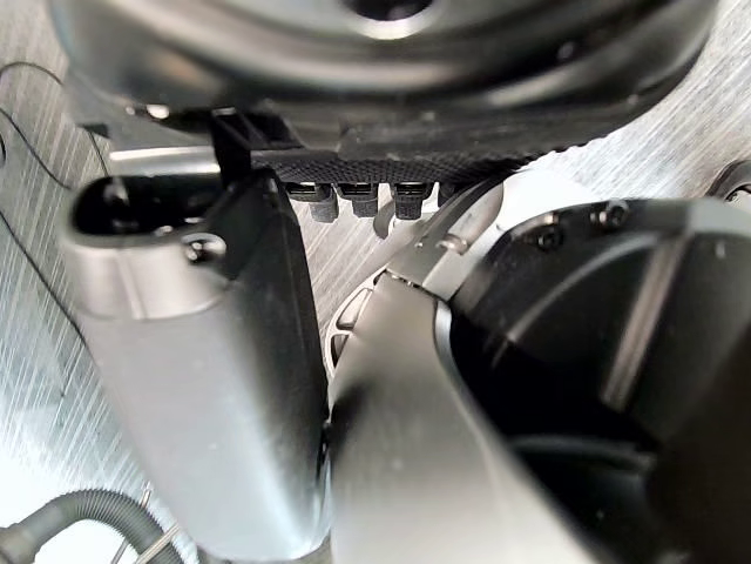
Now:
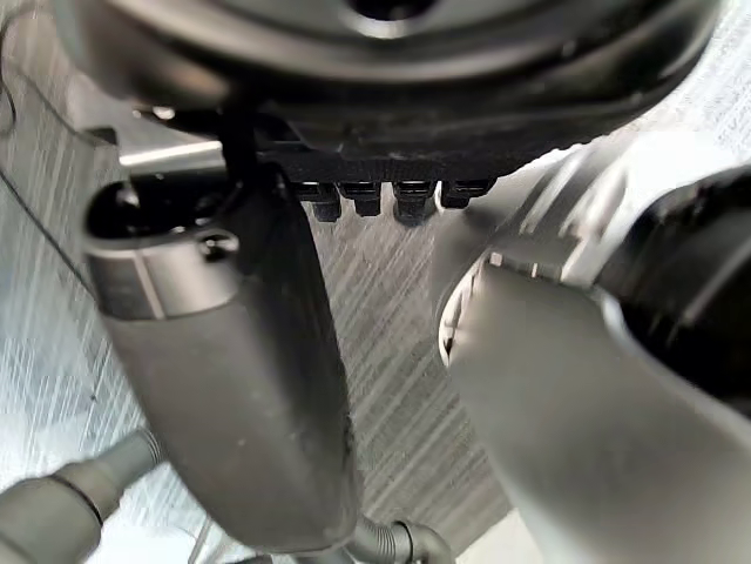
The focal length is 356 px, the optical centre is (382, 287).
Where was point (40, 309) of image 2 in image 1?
[21, 315]
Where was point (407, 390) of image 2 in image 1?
hidden
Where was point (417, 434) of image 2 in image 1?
hidden
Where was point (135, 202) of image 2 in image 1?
on the gripper
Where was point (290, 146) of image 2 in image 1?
on the gripper
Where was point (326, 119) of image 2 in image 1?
on the gripper
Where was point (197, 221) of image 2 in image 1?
on the gripper
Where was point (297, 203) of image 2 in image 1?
on the gripper
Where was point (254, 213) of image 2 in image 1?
on the gripper
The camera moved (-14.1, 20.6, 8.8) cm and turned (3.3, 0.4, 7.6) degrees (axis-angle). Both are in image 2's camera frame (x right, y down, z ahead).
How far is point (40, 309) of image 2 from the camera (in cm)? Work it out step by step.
Match in image 1: (21, 315)
Lens distortion: small
Corrected for the turn = (21, 315) rotated by (-3.3, -0.4, -7.6) degrees = (21, 385)
Disparity in y = 385 - 309 = 76 px
Pixels from centre = 385 - 287 = 98 px
Depth = (focal length * move down - pixels from centre * move ahead) / disparity = (356 * 20.6 - 98 * 8.8) / 76 = (7333.6 - 862.4) / 76 = 6471.2 / 76 = 85.1 cm
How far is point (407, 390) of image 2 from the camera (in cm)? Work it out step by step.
Match in image 1: hidden, so can't triangulate
Estimated depth ≈ 76.2 cm
